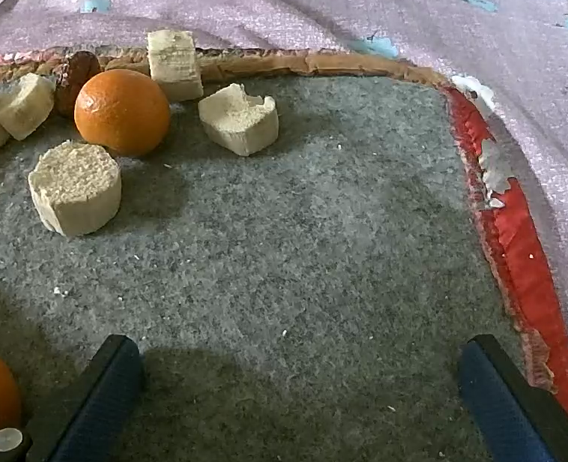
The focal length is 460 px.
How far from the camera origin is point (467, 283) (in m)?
0.124

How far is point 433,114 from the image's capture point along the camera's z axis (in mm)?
155

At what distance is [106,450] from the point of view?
86 millimetres

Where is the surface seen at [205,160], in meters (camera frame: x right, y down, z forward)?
(-0.027, -0.024, 0.156)

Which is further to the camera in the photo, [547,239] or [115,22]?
[115,22]

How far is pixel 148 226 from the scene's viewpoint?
0.463ft

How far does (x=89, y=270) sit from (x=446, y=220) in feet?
0.360

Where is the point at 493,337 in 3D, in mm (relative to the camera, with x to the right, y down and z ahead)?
(51, 26, 104)

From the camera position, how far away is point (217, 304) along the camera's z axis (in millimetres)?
125

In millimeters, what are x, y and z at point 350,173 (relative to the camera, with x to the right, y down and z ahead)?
(21, -18, 147)

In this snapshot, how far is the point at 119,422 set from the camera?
94 millimetres

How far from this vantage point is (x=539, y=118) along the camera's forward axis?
175mm

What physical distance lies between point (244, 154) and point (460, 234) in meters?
0.075

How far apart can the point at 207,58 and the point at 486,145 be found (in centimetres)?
11.7

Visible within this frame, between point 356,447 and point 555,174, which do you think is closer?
point 356,447

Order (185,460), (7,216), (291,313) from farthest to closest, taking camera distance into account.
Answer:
(7,216) > (291,313) > (185,460)

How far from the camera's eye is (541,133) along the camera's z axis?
163 millimetres

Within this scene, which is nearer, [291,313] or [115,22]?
[291,313]

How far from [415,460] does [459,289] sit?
49mm

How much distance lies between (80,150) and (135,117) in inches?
0.88

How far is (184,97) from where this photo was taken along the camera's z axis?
0.541 feet

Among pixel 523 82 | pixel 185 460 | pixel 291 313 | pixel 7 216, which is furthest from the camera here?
pixel 523 82

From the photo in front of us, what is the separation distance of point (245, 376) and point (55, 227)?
0.077 m
